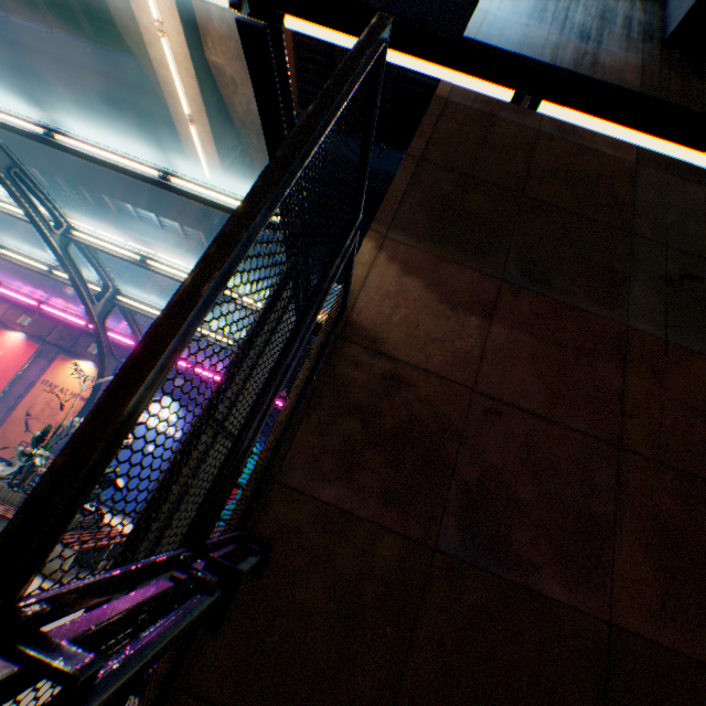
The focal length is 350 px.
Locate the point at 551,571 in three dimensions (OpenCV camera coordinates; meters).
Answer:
(1.69, 1.87, 3.02)

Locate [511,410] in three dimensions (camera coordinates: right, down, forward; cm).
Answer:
(160, 58, 356)

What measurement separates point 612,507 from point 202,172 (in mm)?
15978

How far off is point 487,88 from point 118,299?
13.2m

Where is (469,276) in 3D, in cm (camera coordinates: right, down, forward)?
(138, -91, 419)

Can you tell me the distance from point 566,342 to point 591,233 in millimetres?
1797

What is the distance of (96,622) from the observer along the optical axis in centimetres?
105

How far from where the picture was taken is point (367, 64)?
4.78ft

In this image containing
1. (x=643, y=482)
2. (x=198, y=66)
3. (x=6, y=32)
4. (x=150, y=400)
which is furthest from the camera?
(x=6, y=32)

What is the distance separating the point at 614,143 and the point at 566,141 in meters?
0.82

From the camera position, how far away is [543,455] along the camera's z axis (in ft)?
11.2

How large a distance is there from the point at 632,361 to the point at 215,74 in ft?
44.2

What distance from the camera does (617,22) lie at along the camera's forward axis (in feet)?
23.2

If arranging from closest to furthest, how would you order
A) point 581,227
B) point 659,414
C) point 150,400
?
point 150,400, point 659,414, point 581,227

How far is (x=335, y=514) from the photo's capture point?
3035 mm

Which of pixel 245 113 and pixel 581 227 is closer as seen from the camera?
pixel 581 227

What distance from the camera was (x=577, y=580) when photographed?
9.87ft

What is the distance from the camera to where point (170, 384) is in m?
15.3

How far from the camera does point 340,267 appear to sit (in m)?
2.55

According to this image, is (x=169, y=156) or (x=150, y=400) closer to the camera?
(x=150, y=400)

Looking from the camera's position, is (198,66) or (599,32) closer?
(599,32)

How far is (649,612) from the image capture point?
2963 mm

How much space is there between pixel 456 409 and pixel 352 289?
1.70 m
